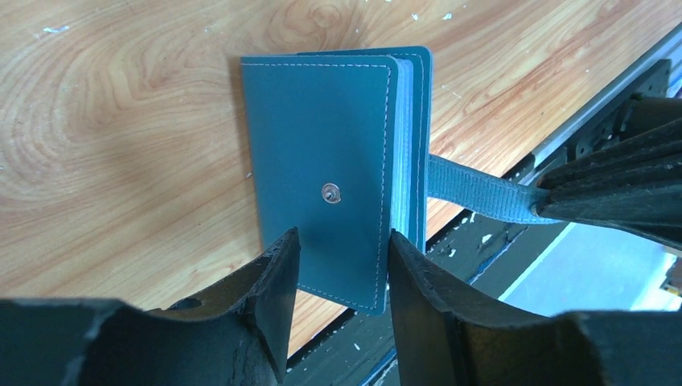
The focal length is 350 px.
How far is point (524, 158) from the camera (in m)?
0.304
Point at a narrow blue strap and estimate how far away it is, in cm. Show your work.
Location: (503, 200)
Edge pixels: (485, 216), (497, 177)
Span in pixels = sqrt((497 - 485)^2 + (216 - 177)^2) = 41 px
Real span ≈ 1.5 cm
Depth = focal length * real span / span in pixels = 350 * 1.5 / 41 = 12.8 cm
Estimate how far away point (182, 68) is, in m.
0.140
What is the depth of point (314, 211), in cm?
15.1
